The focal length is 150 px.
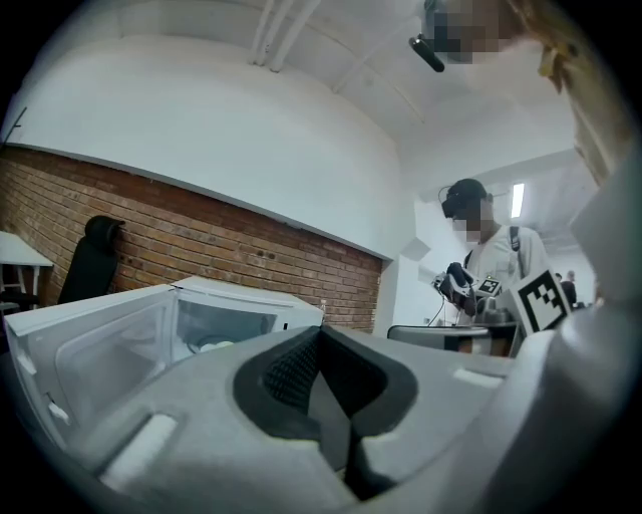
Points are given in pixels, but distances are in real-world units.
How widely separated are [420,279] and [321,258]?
1.232m

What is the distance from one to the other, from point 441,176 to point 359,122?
1059mm

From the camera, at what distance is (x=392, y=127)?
5.096 feet

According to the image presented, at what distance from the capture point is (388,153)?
153.5cm

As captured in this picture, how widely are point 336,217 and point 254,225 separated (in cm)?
54.7

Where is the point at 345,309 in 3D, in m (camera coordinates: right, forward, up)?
(0.199, 1.184, -0.445)

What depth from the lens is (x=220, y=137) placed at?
2.108 ft

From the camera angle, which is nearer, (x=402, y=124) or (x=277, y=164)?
(x=277, y=164)

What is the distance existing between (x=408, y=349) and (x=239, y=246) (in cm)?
91.9

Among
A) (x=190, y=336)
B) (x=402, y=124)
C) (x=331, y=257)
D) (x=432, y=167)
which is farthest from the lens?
(x=402, y=124)

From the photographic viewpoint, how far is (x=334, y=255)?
3.808ft

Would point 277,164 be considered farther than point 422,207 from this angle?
No

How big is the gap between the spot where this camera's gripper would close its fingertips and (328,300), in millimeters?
1036

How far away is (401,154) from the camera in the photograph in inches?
64.86

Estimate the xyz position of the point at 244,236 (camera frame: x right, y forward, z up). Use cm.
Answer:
(-45.3, 83.3, 11.1)

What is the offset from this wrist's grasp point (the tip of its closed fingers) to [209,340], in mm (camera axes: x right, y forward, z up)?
(-412, 319, -256)

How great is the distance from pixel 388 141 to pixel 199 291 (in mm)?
2350

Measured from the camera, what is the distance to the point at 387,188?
142.4 cm

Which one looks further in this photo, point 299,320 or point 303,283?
point 303,283

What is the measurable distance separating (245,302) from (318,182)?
2.905 feet

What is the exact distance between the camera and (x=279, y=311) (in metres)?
0.432

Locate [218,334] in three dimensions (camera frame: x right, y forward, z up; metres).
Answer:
(-0.420, 0.506, -0.325)

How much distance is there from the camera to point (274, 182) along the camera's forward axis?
814 mm

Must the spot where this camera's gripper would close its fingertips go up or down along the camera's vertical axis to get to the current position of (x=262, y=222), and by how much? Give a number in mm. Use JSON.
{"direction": "up", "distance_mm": 258}

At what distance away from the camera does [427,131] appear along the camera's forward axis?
1405mm

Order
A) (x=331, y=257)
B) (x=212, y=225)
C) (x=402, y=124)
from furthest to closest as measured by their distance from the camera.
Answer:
(x=402, y=124), (x=331, y=257), (x=212, y=225)

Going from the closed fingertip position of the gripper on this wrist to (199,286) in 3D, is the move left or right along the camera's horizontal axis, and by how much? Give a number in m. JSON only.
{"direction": "left", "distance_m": 0.352}
